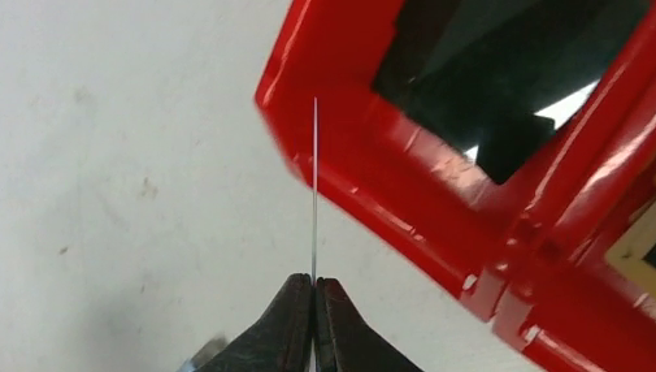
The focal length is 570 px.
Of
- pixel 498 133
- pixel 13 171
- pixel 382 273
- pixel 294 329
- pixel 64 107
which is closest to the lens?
pixel 294 329

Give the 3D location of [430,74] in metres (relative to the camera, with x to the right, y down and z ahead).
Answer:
(0.045, -0.048, 0.249)

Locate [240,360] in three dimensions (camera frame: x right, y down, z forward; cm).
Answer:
(-1.3, 2.7, 8.5)

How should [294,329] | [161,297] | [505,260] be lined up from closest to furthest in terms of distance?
1. [294,329]
2. [505,260]
3. [161,297]

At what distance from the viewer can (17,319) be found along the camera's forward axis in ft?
1.70

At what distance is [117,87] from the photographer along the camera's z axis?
400mm

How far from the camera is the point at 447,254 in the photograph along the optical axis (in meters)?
0.23

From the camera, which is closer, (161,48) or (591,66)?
(591,66)

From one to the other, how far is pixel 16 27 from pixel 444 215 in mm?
402

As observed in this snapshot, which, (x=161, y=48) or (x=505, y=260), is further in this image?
(x=161, y=48)

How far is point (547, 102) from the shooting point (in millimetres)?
224

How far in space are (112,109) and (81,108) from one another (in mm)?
38

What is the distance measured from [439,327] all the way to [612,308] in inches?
3.31

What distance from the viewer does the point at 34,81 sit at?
17.99 inches

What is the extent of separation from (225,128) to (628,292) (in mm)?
234

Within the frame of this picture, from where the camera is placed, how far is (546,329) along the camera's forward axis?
0.20 m

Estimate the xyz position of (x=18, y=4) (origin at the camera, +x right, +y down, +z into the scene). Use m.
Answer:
(-0.250, -0.146, 0.459)

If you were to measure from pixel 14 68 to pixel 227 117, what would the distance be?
24.4 cm

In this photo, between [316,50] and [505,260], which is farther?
[316,50]

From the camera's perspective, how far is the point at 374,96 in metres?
0.27

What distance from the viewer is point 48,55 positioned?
17.41 inches

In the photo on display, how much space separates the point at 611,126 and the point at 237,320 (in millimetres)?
263

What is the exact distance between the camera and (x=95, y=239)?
0.43 meters
